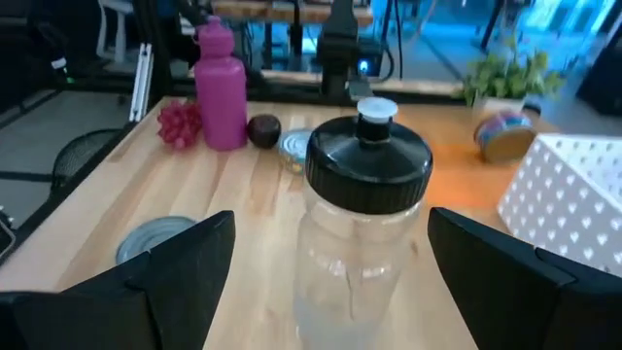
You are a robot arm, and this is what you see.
1. Give the coordinates of the black lid relative to where the fingertips meet when the gripper is closed, in inches, camera axes x right, y down, z forward.
(0.7, -0.8, 1.5)
2. Measured from the gripper fingertips, where does the pink bottle sit? Use inches and the camera axes x right, y down, z forward, and give x, y, z.
(-5.4, -6.4, 13.1)
